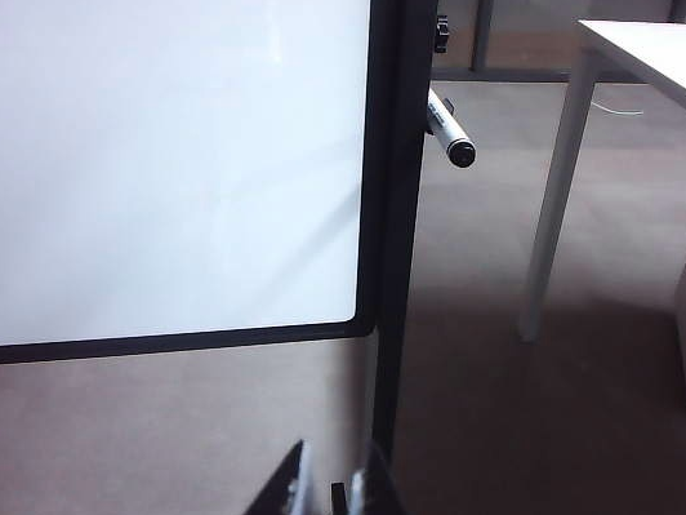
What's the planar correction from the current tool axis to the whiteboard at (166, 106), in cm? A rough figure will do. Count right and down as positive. (-13, 4)
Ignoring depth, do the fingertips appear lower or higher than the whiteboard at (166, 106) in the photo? Lower.
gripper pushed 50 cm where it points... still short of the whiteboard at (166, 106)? No.
